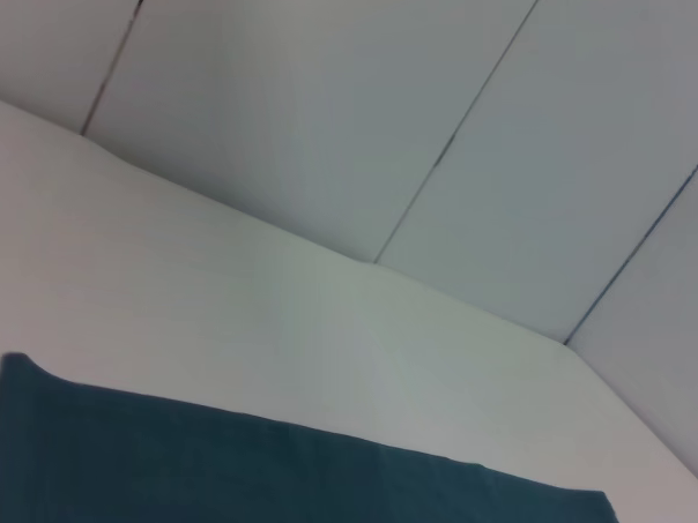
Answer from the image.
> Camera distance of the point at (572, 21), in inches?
Around 33.9 in.
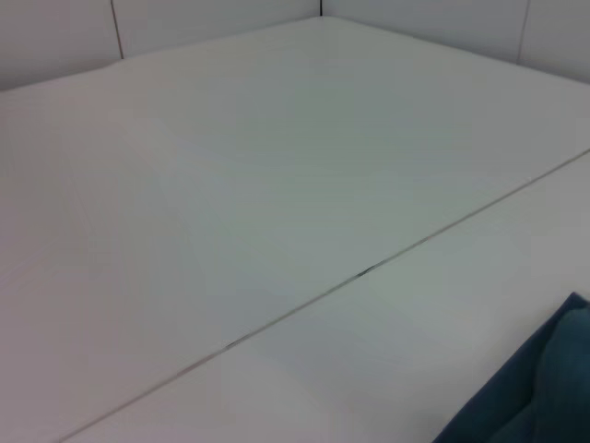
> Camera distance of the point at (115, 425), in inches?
Around 11.5 in.
